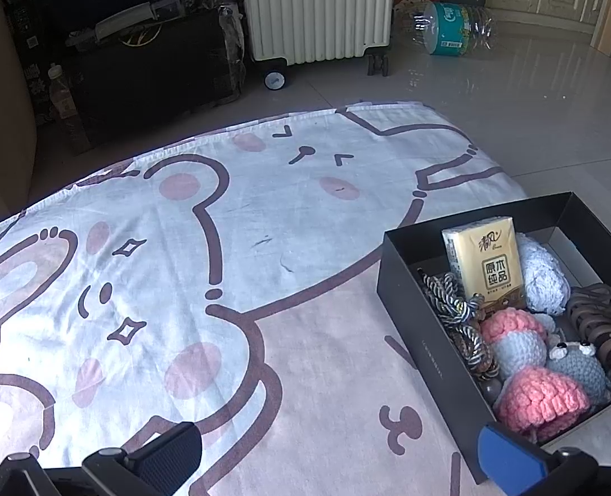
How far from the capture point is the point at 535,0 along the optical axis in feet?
4.82

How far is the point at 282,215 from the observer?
1.344 ft

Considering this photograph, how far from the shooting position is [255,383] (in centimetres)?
28.9

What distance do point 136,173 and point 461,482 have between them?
18.02 inches

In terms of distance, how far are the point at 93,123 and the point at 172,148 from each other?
0.46m

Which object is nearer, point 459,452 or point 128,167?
point 459,452

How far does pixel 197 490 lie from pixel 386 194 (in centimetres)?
32.5

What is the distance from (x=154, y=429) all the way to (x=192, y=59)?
2.571ft

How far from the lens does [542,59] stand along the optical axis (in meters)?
1.22

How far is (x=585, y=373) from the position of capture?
22.2cm

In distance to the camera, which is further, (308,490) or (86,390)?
(86,390)

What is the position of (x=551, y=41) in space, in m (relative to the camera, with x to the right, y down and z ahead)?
(0.996, -0.942, 1.412)

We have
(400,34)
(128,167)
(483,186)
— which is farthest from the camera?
(400,34)

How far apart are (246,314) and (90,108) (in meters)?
0.71

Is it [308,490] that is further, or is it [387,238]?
[387,238]

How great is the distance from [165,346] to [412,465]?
0.21m

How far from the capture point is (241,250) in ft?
1.25

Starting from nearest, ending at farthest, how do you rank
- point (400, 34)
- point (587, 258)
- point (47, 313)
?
point (587, 258) → point (47, 313) → point (400, 34)

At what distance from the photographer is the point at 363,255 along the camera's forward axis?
0.37 meters

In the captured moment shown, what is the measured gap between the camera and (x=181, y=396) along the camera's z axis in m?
0.28

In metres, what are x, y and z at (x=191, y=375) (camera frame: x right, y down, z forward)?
(-0.087, 0.093, 0.295)

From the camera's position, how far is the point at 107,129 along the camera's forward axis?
827 mm

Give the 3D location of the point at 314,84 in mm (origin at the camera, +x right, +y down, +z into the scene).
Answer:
(15, -412, 994)
